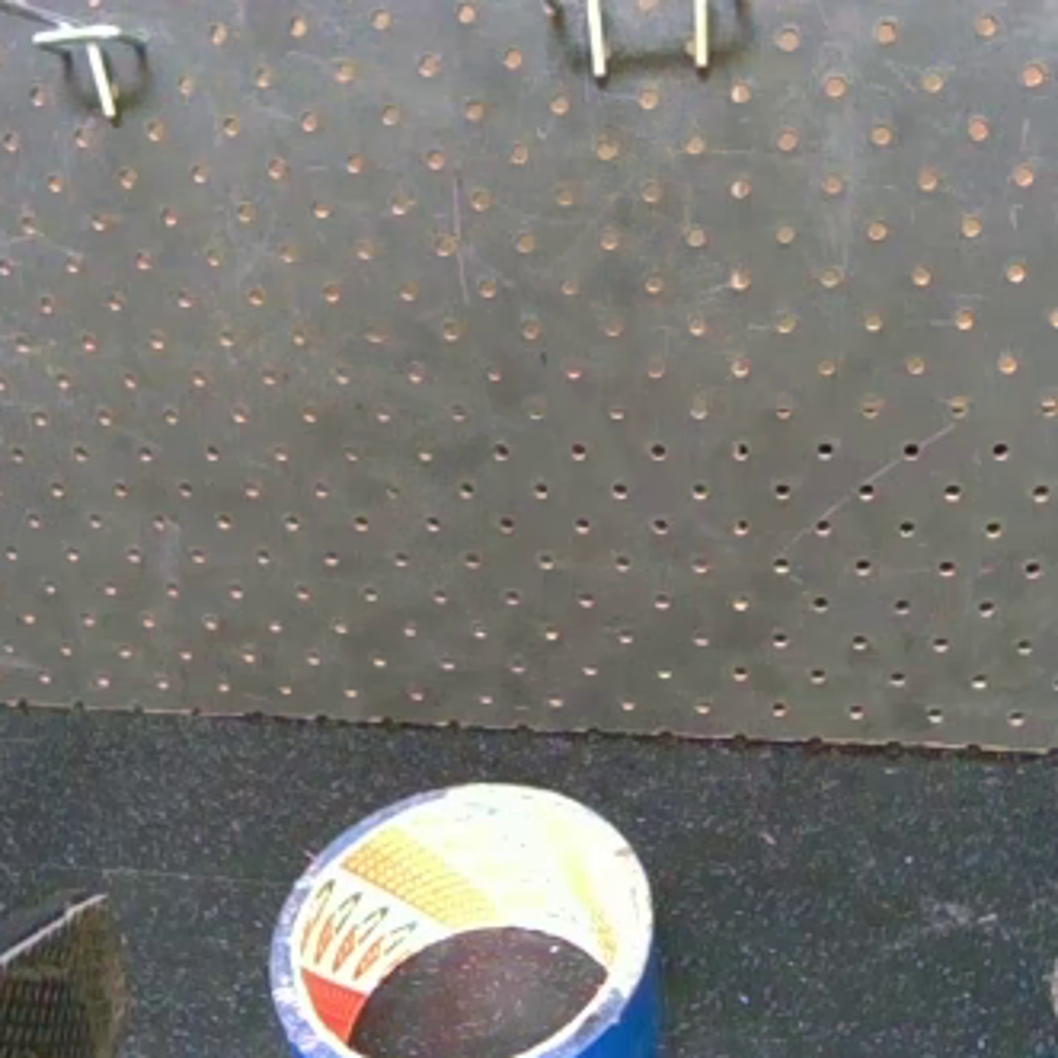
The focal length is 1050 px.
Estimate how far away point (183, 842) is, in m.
0.343
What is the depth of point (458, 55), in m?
0.303
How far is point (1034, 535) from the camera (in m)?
0.324
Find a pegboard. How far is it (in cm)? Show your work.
Position in the image: (963, 372)
Edge pixels: (597, 84), (597, 727)
Size in pixels = 727 − 84 = 643 px
Physical size ≈ 20.7 cm
Depth = focal length × physical size ÷ size in pixels = 1050 × 20.7 ÷ 643 = 33.8 cm
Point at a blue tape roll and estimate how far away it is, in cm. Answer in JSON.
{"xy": [481, 858], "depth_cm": 27.4}
